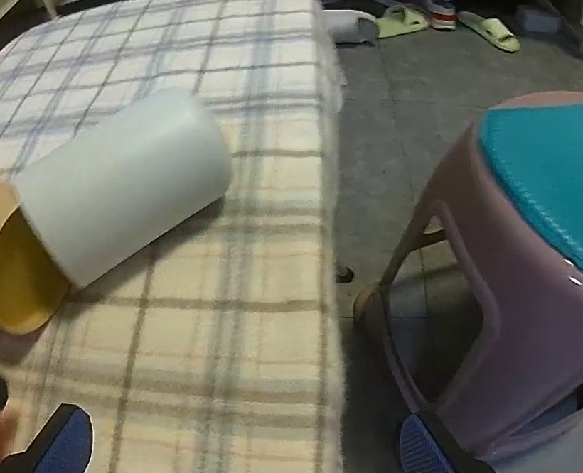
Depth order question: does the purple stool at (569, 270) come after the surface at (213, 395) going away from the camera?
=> yes
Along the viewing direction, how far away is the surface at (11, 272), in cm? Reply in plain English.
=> From where the picture was taken, the surface at (11, 272) is about 18.3cm away.
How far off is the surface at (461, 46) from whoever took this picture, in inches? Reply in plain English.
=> The surface at (461, 46) sits 49.0in from the camera.
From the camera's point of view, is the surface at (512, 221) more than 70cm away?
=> no
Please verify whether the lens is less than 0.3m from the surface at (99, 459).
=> yes
